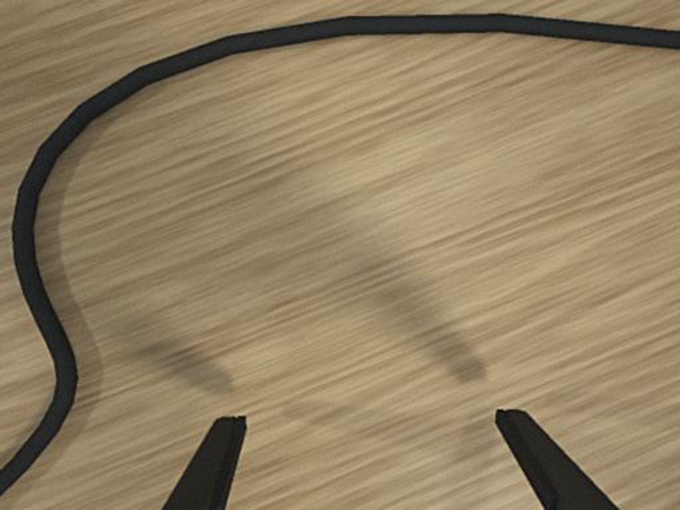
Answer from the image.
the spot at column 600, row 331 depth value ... 13.0 cm
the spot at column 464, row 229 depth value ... 13.0 cm
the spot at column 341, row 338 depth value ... 12.7 cm
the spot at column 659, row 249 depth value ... 13.2 cm
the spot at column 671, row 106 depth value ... 13.5 cm
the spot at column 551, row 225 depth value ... 13.1 cm
